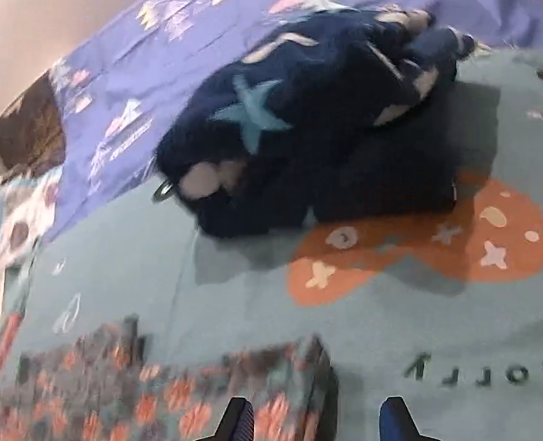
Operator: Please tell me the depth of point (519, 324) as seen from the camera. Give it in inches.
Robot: around 5.1 inches
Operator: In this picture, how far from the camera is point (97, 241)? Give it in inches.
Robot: around 17.3 inches
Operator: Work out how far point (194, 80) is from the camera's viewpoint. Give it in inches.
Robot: around 32.8 inches
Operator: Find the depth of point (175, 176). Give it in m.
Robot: around 0.262 meters
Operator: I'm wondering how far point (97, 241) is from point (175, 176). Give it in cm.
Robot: around 23.6 centimeters
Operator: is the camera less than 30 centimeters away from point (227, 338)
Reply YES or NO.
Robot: YES
